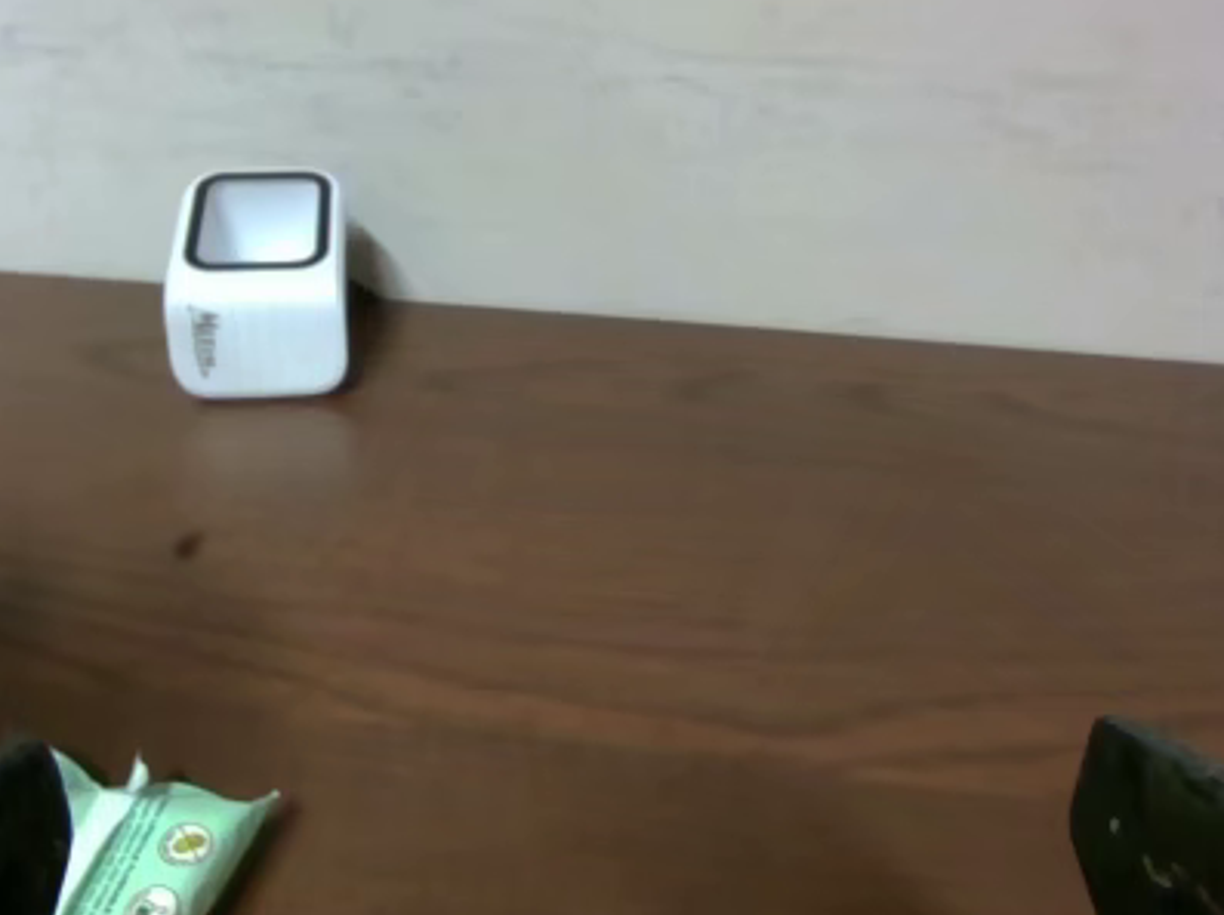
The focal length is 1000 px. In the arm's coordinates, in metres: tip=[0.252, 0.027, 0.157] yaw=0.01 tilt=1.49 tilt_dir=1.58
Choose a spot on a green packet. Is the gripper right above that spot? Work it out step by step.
Green packet: pixel (161, 842)
Spot straight below the gripper: below the picture
Error right in the picture ≈ -0.100 m
Error up in the picture ≈ 0.107 m
Picture right, in the arm's axes = (cos(yaw), sin(yaw)) = (cos(0.01), sin(0.01)) = (1.000, 0.010)
Picture up, in the arm's axes = (-sin(yaw), cos(yaw)) = (-0.010, 1.000)
Move = error right · picture right + error up · picture up = -0.100 · (1.000, 0.010) + 0.107 · (-0.010, 1.000) = (-0.101, 0.106) m
Target = tip + move = (0.252, 0.027) + (-0.101, 0.106) = (0.151, 0.133) m
Distance to move = √((-0.101)² + 0.106²) = 0.146 m
Lined up (within 0.02 m)? 0.146 ≥ 0.02, so no
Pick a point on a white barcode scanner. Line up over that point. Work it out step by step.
White barcode scanner: pixel (257, 281)
Spot straight below the gripper: below the picture
Error right in the picture ≈ -0.145 m
Error up in the picture ≈ 0.399 m
Picture right, in the arm's axes = (cos(yaw), sin(yaw)) = (cos(0.01), sin(0.01)) = (1.000, 0.010)
Picture up, in the arm's axes = (-sin(yaw), cos(yaw)) = (-0.010, 1.000)
Move = error right · picture right + error up · picture up = -0.145 · (1.000, 0.010) + 0.399 · (-0.010, 1.000) = (-0.149, 0.398) m
Target = tip + move = (0.252, 0.027) + (-0.149, 0.398) = (0.103, 0.425) m
Distance to move = √((-0.149)² + 0.398²) = 0.425 m
Lined up before moving (within 0.02 m)? 0.425 ≥ 0.02, so no
